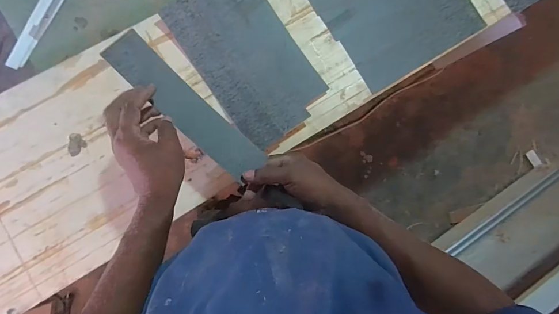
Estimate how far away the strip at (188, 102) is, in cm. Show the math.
Edges: (114, 41), (251, 169)
Real size ≈ 26.0 cm
Apparent size = sqrt((251 - 114)^2 + (169 - 41)^2) = 187 px
Focal length ≈ 330 px
Distance = focal length * real size / apparent size = 330 * 26.0 / 187 = 45.9 cm
